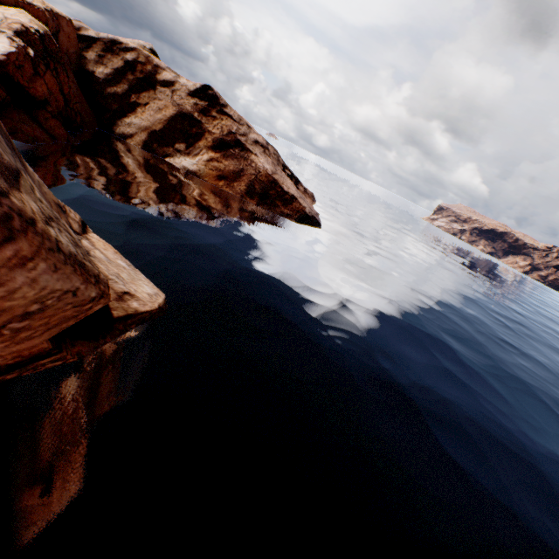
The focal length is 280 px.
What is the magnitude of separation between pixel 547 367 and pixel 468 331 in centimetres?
919

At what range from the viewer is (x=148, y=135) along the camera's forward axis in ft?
112

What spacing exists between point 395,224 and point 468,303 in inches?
1783

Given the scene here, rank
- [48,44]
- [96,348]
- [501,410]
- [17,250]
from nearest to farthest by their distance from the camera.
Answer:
[17,250] → [96,348] → [501,410] → [48,44]

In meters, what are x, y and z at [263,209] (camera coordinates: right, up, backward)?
(-1.97, 8.56, -34.03)

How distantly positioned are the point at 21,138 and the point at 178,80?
67.0 ft

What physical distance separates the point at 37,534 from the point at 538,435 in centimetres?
2358

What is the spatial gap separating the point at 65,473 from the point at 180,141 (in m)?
35.8

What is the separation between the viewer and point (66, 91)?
85.4 ft

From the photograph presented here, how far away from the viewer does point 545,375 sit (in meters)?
26.0

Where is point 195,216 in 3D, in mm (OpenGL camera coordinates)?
(-7030, 5282, -23312)

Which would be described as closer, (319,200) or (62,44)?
(62,44)

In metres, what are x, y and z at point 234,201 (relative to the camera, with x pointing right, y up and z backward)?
(-5.09, 8.85, -31.66)

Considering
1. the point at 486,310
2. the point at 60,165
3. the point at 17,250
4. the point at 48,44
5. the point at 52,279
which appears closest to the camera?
the point at 17,250

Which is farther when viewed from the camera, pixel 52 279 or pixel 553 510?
pixel 553 510

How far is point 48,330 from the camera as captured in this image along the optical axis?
17.9 ft

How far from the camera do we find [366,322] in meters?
19.9

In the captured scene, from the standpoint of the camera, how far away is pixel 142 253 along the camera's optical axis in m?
15.6

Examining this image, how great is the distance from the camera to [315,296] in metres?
20.0

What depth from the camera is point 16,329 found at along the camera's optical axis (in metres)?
4.93

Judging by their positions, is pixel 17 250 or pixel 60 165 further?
pixel 60 165

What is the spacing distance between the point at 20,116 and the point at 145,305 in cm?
2462

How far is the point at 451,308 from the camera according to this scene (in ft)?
104
